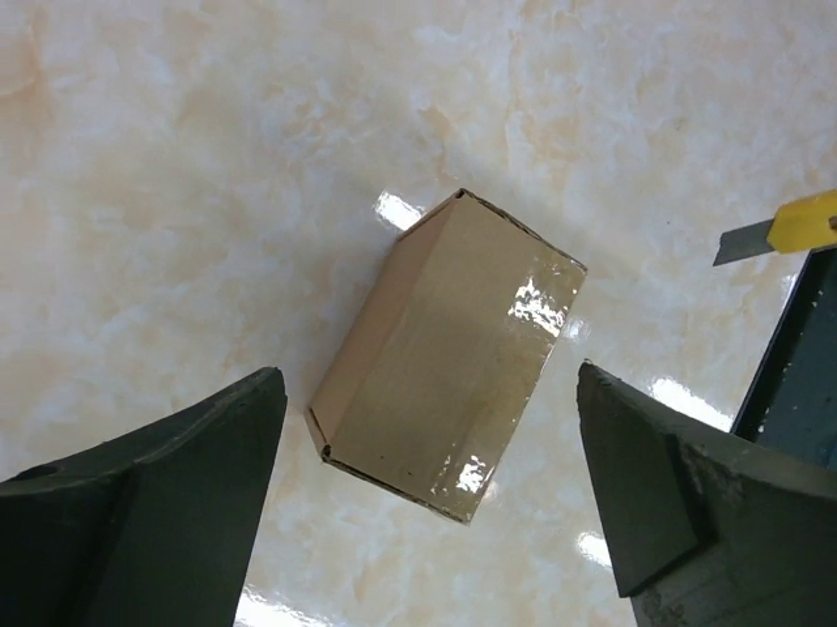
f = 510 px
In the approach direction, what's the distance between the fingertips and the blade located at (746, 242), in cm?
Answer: About 6.0 centimetres.
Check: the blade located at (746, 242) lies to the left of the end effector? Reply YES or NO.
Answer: NO.
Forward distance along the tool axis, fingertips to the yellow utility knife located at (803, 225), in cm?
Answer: About 5.4 centimetres.
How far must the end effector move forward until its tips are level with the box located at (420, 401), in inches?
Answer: About 0.5 inches.
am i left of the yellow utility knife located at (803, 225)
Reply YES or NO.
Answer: YES.
